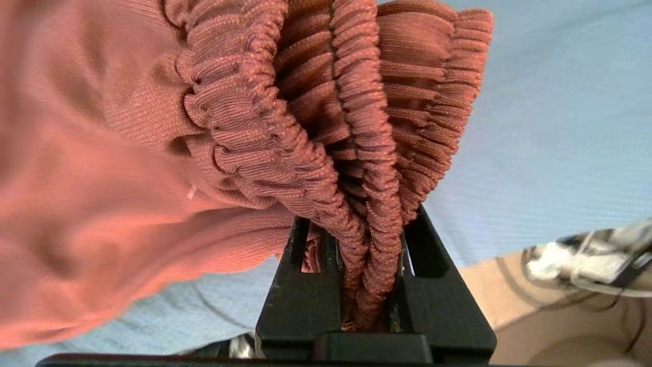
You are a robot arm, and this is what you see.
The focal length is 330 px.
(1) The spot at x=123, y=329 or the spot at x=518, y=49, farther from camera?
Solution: The spot at x=123, y=329, it's more distant.
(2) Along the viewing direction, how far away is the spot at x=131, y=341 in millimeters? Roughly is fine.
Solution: That's 288 millimeters.
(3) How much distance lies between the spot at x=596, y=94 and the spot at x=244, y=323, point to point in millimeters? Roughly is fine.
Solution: Just about 300 millimeters.
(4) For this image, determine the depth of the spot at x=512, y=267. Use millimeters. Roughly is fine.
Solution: Around 914 millimeters.
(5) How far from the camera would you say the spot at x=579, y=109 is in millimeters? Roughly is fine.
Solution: That's 172 millimeters.
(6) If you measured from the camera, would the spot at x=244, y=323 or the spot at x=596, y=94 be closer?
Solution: The spot at x=596, y=94 is closer.
